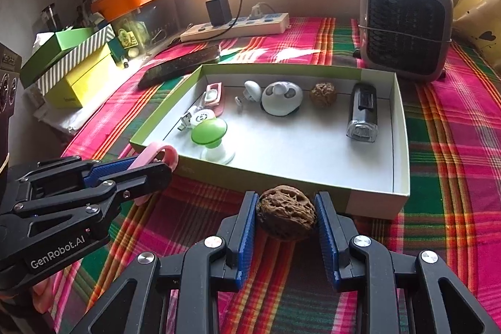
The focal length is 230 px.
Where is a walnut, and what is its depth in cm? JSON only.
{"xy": [286, 212], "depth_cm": 9.9}
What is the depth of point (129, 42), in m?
0.508
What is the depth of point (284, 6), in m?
0.514
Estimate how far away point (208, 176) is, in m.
0.173
